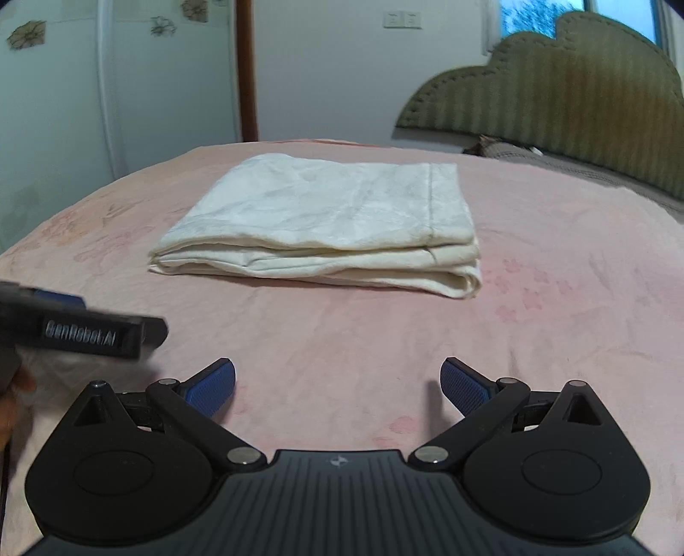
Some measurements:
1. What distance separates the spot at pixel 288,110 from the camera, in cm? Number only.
134.2
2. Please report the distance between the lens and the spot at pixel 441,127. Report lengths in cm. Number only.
117.1
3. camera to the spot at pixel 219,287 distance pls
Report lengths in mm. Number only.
235
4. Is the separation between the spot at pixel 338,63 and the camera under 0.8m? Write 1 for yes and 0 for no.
0
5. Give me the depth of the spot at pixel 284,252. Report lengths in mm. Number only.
233
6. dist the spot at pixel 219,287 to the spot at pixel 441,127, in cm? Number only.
126.3
